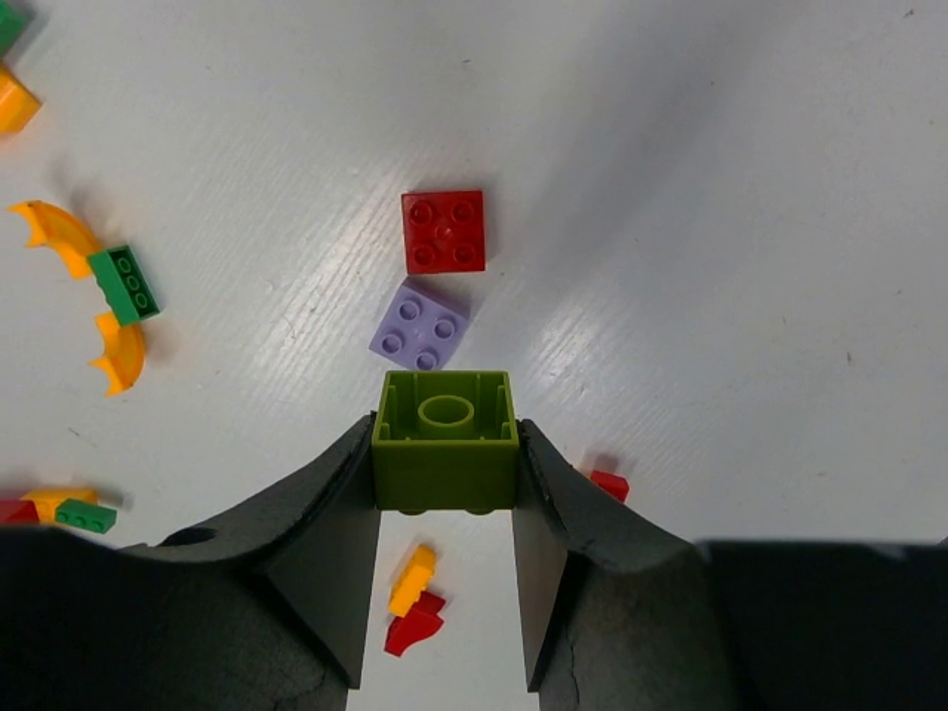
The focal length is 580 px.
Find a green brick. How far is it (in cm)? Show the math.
Pixel: (446, 443)
Opposite edges: (372, 442), (517, 442)
Size in the image = 517 - 372 = 145 px
Actual size ≈ 3.1 cm
Depth = focal length · actual size / size in the image = 580 · 3.1 / 145 = 12.4 cm
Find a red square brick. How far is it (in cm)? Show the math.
Pixel: (442, 221)
Opposite edges: (404, 234), (483, 230)
Size in the image = √((483 - 404)² + (234 - 230)²) = 79 px
Actual size ≈ 3.1 cm
Depth = focal length · actual size / size in the image = 580 · 3.1 / 79 = 22.8 cm
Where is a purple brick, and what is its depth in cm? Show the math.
Pixel: (419, 334)
Opposite edges: (386, 314), (453, 349)
Size in the image = √((453 - 386)² + (349 - 314)²) = 76 px
Actual size ≈ 3.1 cm
Depth = focal length · actual size / size in the image = 580 · 3.1 / 76 = 23.7 cm
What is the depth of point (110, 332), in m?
0.244
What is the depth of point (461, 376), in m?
0.146
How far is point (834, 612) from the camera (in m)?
0.031
